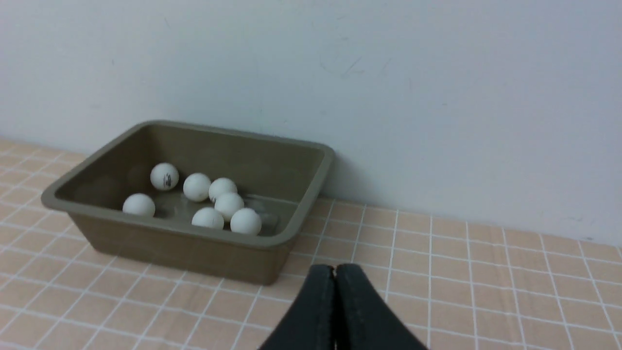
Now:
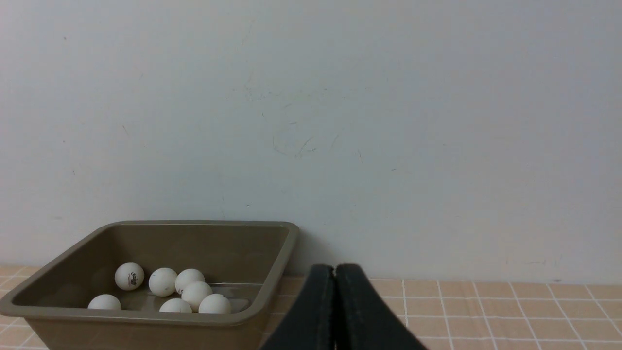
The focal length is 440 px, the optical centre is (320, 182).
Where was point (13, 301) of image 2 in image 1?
[56, 194]
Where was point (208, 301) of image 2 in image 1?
[239, 216]
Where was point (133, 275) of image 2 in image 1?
[168, 176]
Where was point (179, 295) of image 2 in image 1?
[212, 203]
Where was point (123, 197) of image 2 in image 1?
[161, 96]
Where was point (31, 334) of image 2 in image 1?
[70, 224]
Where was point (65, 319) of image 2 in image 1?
[105, 219]
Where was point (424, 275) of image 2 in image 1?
[454, 215]
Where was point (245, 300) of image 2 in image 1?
[276, 217]
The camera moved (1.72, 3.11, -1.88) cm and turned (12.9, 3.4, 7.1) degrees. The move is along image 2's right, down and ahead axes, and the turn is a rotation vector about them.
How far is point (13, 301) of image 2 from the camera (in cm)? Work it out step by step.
In image 1: (56, 194)
Lens distortion: small
Corrected for the turn = (56, 194) rotated by (-12.9, -3.4, -7.1) degrees = (17, 335)
Parallax in y = 335 - 301 = 34 px
Pixels from centre = 335 - 182 = 153 px
Depth = (focal length * move down - pixels from centre * move ahead) / parallax = (440 * 3.11 - 153 * (-1.88)) / 34 = (1368.4 - (-287.64)) / 34 = 1656.04 / 34 = 48.7 cm
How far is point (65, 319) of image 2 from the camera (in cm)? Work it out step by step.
In image 1: (105, 219)
Lens distortion: small
Corrected for the turn = (105, 219) rotated by (-12.9, -3.4, -7.1) degrees = (72, 356)
Parallax in y = 356 - 319 = 37 px
Pixels from centre = 356 - 182 = 174 px
Depth = (focal length * move down - pixels from centre * move ahead) / parallax = (440 * 3.11 - 174 * (-1.88)) / 37 = (1368.4 - (-327.12)) / 37 = 1695.52 / 37 = 45.8 cm
